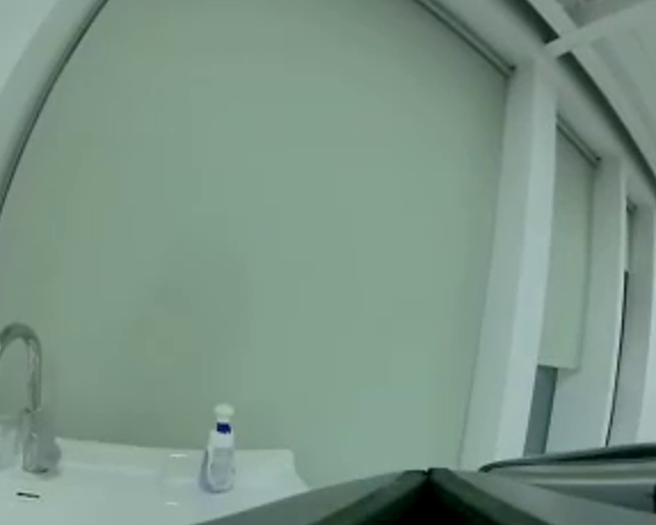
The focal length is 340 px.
Along the camera's viewing axis, pixel column 408, row 332 is 105 centimetres out.
Measured from the camera, pixel column 492, row 85 is 137 centimetres away.
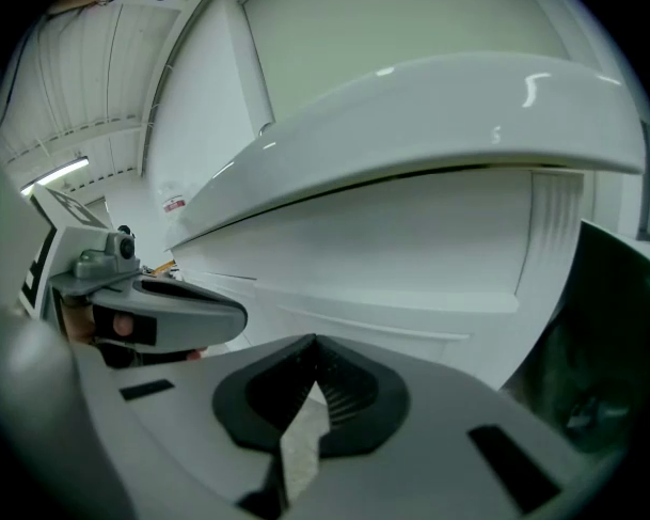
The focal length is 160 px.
Along the camera's viewing axis, pixel column 450, row 288 is 10 centimetres out.
Measured from the camera, pixel column 395, row 281 is 12 centimetres away.
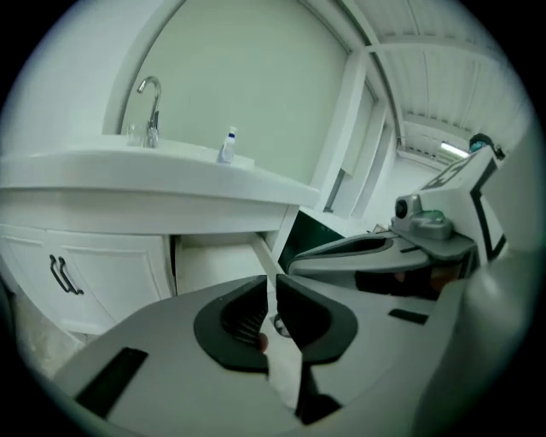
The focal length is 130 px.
Along the camera's viewing axis, pixel column 332, row 145 is 104 centimetres out.
Measured from the camera, pixel column 337, row 105 is 94 centimetres away.
